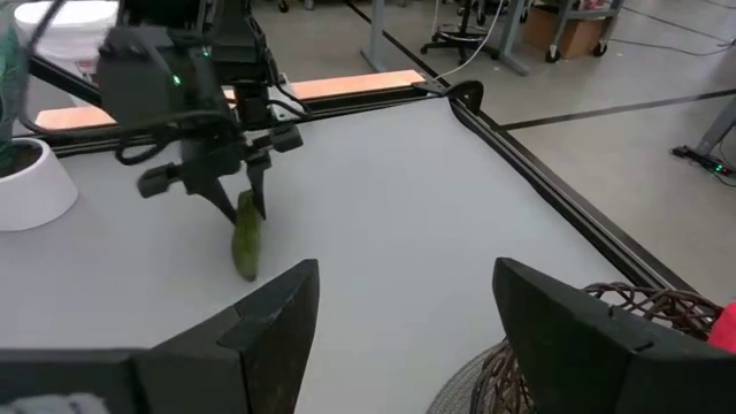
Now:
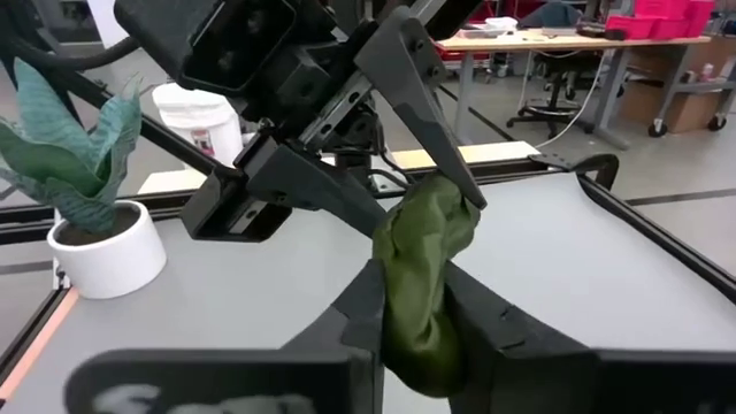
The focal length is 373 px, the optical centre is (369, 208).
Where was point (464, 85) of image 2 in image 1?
[376, 8]
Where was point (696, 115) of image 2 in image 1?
[584, 41]
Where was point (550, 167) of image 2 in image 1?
[429, 93]
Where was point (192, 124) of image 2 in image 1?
[74, 54]
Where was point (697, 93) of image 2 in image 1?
[586, 20]
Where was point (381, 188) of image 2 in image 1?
[280, 116]
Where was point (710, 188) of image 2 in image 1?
[587, 108]
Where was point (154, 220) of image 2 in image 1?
[59, 156]
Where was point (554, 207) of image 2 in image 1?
[428, 128]
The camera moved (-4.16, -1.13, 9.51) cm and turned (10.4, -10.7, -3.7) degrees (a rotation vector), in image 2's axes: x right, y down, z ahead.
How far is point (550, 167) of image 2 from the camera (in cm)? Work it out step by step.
In image 1: (429, 93)
Lens distortion: small
With the camera's turn undone = (429, 93) rotated by (-10.4, 10.7, 3.7) degrees = (505, 167)
Disparity in x = 505 - 550 = -45 px
Pixels from centre = 505 - 369 = 136 px
Depth = (focal length × move right - pixels from centre × move ahead) / disparity = (373 × (-4.16) - 136 × 9.51) / (-45) = (-1551.68 - 1293.36) / (-45) = -2845.04 / (-45) = 63.2 cm
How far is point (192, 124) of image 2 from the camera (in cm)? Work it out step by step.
In image 1: (74, 54)
Lens distortion: small
With the camera's turn undone = (74, 54) rotated by (-10.4, 10.7, 3.7) degrees = (192, 127)
Disparity in y = 127 - 124 = 3 px, too small to triangulate
Estimated depth ≈ 195.3 cm
